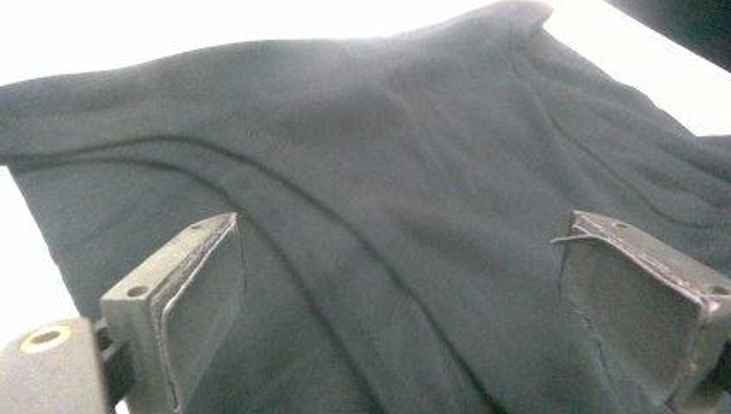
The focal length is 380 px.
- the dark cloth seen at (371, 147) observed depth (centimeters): 19.4
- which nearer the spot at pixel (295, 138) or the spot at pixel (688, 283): spot at pixel (688, 283)
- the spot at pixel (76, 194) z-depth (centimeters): 14.9
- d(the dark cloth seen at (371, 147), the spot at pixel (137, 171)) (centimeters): 10.8
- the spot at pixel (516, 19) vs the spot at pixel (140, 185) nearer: spot at pixel (140, 185)
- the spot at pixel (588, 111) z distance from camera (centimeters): 24.5
